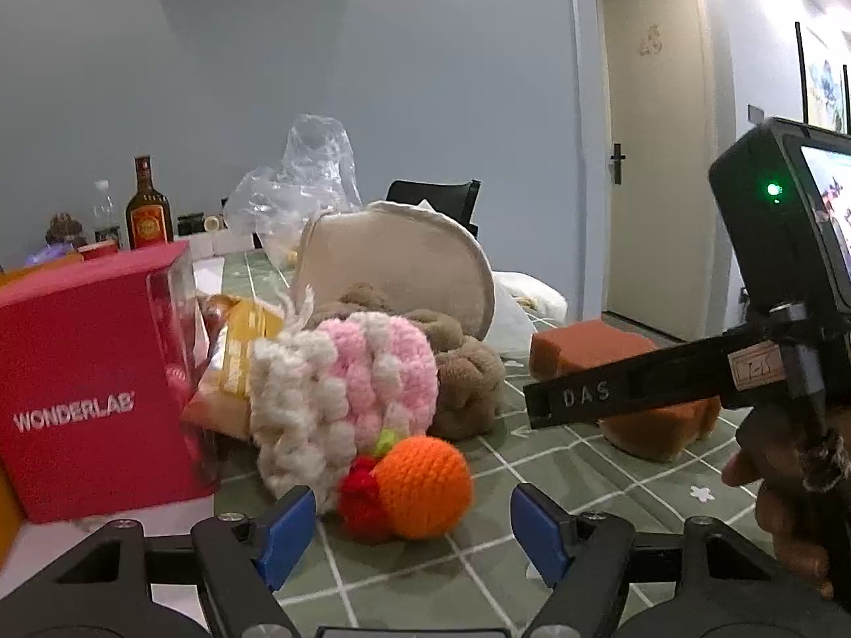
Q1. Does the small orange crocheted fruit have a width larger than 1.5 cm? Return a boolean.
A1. true

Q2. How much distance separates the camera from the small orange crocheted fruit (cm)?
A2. 18.2 cm

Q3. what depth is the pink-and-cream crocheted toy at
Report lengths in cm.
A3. 20.3 cm

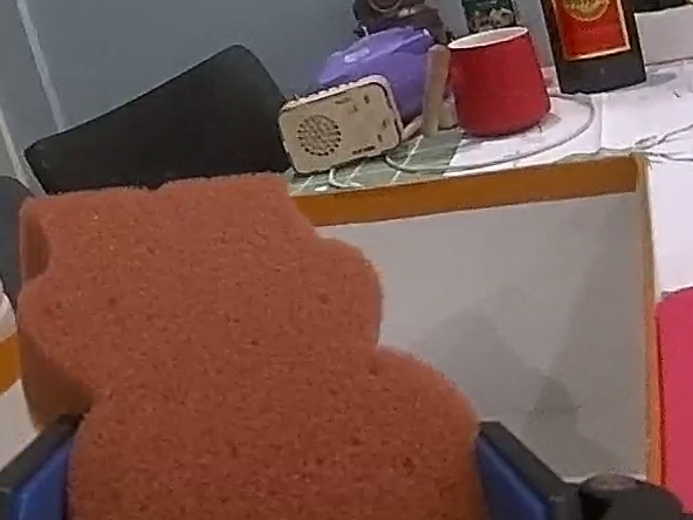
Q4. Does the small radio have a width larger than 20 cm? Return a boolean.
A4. false

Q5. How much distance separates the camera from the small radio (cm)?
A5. 83.8 cm

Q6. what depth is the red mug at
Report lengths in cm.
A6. 77.7 cm

